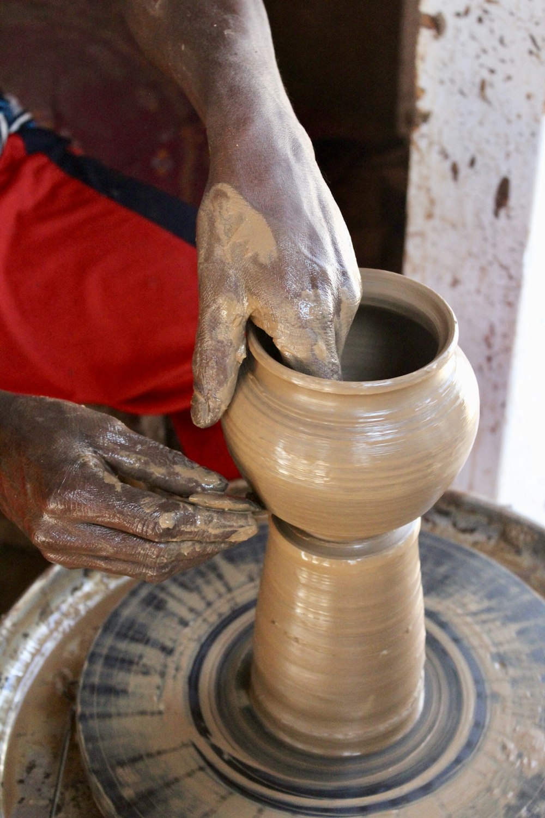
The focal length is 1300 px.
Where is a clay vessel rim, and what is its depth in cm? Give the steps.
Location: (370, 384)
Edges: (272, 373), (455, 317)
Span in the image = sqrt((455 - 272)^2 + (373 - 317)^2) = 191 px
Real span ≈ 9.8 cm
Distance = focal length * real span / span in the image = 1300 * 9.8 / 191 = 66.7 cm
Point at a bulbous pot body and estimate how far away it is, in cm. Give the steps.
Location: (360, 417)
Edges: (265, 503), (456, 329)
Span in the image = sqrt((456 - 265)^2 + (503 - 329)^2) = 258 px
Real span ≈ 13.4 cm
Distance = focal length * real span / span in the image = 1300 * 13.4 / 258 = 67.5 cm
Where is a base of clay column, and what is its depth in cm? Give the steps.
Location: (338, 641)
Edges: (333, 755), (345, 544)
Span in the image = sqrt((345 - 333)^2 + (755 - 544)^2) = 211 px
Real span ≈ 12.1 cm
Distance = focal length * real span / span in the image = 1300 * 12.1 / 211 = 74.5 cm
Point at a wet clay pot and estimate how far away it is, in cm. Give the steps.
Location: (350, 515)
Edges: (321, 751), (383, 273)
Span in the image = sqrt((383 - 321)^2 + (751 - 273)^2) = 482 px
Real span ≈ 26.7 cm
Distance = focal length * real span / span in the image = 1300 * 26.7 / 482 = 72.0 cm
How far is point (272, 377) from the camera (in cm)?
67.8
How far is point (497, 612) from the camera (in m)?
0.848
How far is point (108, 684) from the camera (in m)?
0.801
